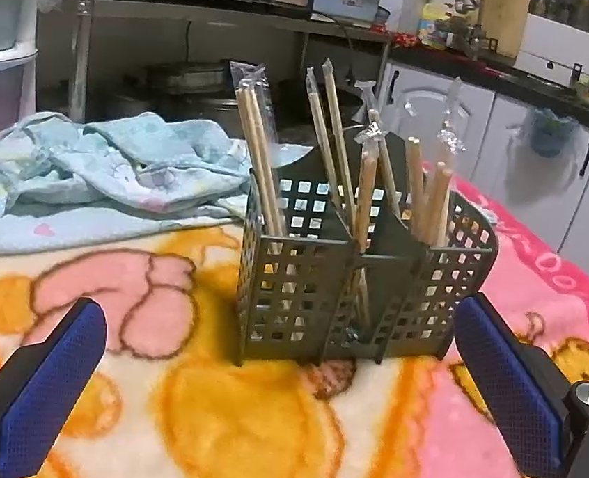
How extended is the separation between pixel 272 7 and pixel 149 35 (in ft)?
1.210

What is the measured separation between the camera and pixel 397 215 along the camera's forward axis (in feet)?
1.047

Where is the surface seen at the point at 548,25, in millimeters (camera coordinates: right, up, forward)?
(1164, 912, 1504)

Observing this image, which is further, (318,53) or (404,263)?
(318,53)

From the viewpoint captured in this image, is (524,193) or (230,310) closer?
(230,310)

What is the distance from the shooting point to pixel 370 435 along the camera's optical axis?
0.262m

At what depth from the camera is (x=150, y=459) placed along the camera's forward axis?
216mm

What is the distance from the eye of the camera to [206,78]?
3.197 ft

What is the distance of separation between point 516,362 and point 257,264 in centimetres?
19.2

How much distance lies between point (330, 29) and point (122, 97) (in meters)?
0.589

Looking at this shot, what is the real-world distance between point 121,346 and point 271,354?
0.109 m

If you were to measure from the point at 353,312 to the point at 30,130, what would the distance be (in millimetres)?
505

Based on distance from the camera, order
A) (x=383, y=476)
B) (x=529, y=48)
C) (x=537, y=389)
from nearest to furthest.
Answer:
(x=537, y=389) < (x=383, y=476) < (x=529, y=48)

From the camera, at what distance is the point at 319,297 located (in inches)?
11.13

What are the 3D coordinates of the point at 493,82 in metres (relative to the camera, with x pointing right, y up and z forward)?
(0.686, 0.511, 1.278)

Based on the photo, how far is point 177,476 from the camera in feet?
0.692

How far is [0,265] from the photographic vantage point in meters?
0.316

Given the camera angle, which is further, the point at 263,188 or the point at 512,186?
the point at 512,186

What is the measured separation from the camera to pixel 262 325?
0.289 meters

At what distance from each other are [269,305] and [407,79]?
54.92 inches

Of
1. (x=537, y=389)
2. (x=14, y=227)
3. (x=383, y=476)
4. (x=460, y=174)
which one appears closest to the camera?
(x=537, y=389)

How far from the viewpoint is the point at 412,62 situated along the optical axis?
1.422 m

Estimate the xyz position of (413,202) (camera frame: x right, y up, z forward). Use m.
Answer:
(0.075, 0.022, 0.263)
